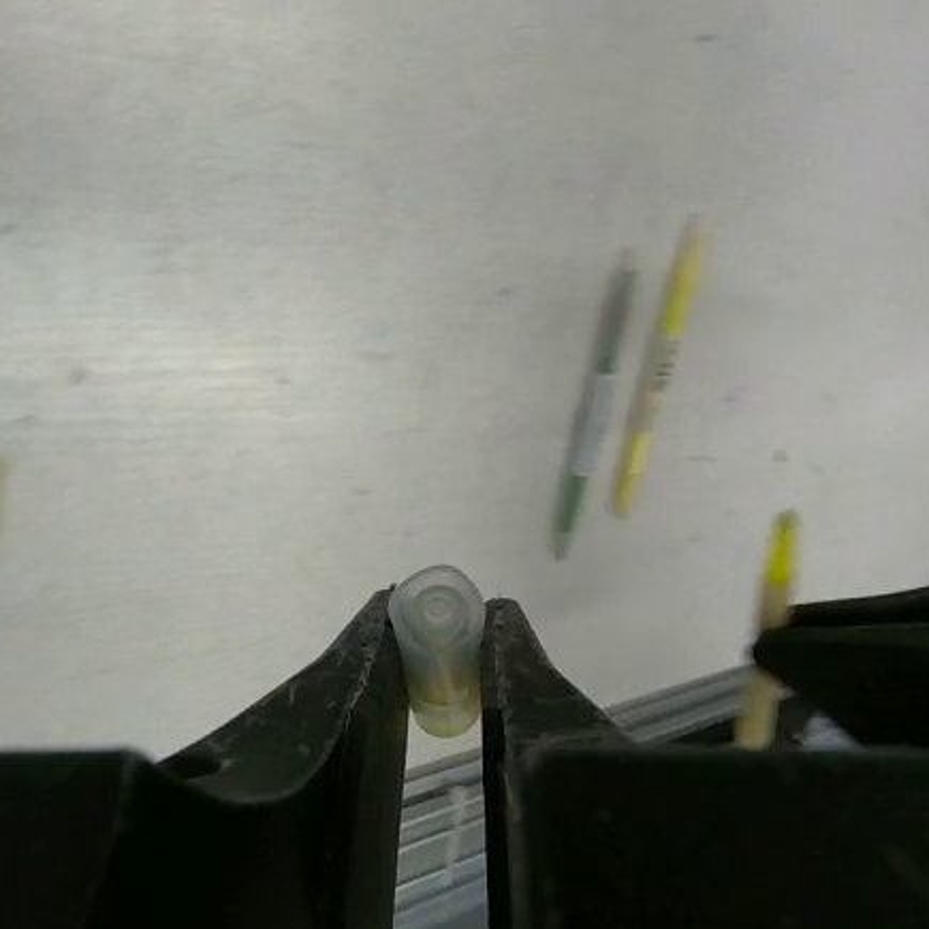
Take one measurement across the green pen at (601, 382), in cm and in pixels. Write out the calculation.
True size: about 14.3 cm
Opposite edges: (560, 558), (632, 257)
Apparent size = sqrt((632 - 560)^2 + (558 - 257)^2) = 309 px
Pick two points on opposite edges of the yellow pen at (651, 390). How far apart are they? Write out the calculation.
True size: about 13.8 cm
Opposite edges: (617, 512), (698, 229)
Apparent size = sqrt((698 - 617)^2 + (512 - 229)^2) = 294 px
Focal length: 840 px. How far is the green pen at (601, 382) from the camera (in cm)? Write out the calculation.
Depth = focal length * true size / apparent size = 840 * 14.3 / 309 = 38.9 cm
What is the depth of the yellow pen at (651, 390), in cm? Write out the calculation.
Depth = focal length * true size / apparent size = 840 * 13.8 / 294 = 39.4 cm
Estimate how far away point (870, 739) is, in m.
0.269
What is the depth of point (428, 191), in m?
0.293
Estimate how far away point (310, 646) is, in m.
0.350
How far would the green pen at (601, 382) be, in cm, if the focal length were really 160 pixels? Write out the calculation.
Depth = focal length * true size / apparent size = 160 * 14.3 / 309 = 7.4 cm
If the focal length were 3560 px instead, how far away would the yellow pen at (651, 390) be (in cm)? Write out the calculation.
Depth = focal length * true size / apparent size = 3560 * 13.8 / 294 = 167.1 cm
